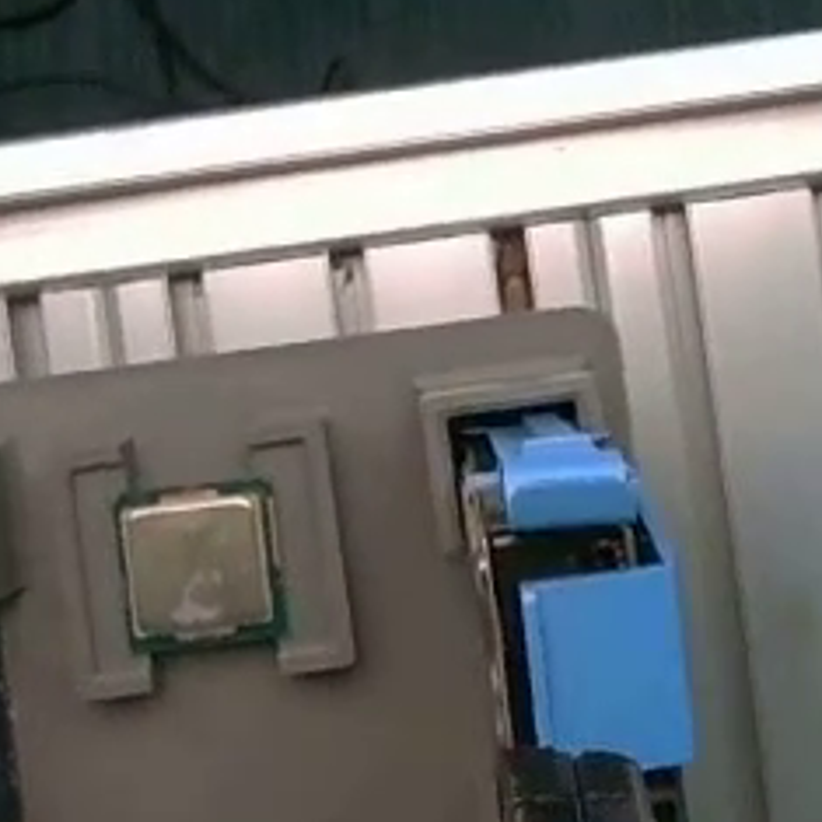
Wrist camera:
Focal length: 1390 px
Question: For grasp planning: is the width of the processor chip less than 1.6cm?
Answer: No

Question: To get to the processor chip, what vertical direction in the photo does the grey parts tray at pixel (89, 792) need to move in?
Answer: up

